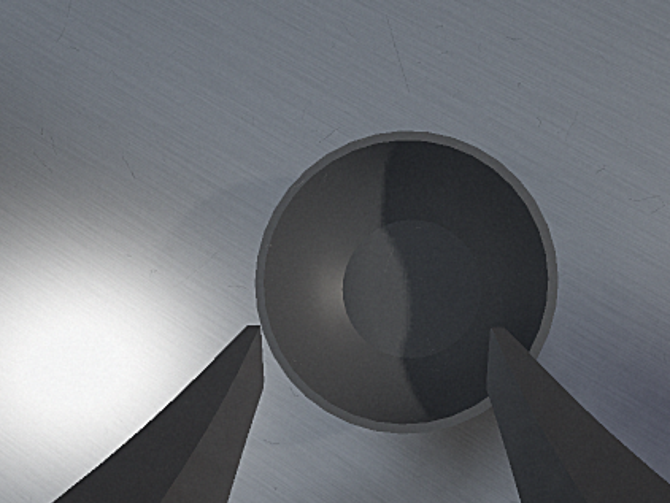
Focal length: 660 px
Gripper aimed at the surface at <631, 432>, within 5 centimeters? No.
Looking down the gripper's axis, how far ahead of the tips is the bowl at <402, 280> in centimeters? 9.4
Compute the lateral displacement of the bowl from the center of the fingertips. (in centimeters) right by 1.0
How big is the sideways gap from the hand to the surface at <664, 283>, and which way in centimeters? right by 10.2
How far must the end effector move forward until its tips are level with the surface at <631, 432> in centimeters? 6.6
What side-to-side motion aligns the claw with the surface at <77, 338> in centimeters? left by 12.1
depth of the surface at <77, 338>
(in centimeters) 27.0
